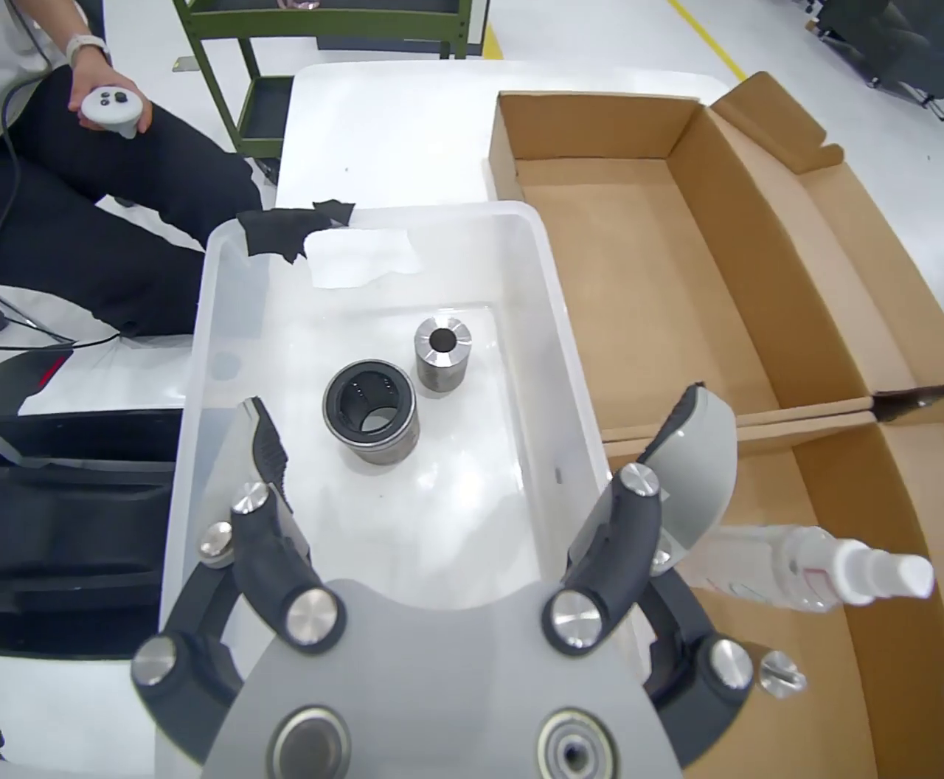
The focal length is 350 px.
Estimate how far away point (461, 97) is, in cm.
41.0
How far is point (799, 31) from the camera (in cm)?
199.2
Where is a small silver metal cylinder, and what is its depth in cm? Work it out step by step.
Position in the image: (440, 341)
Opposite edges: (416, 354), (469, 354)
Size in pixels = 469 − 416 = 53 px
True size ≈ 3.4 cm
Distance from the camera = focal length × true size / size in pixels = 350 × 3.4 / 53 = 22.5 cm
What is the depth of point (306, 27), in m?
0.762
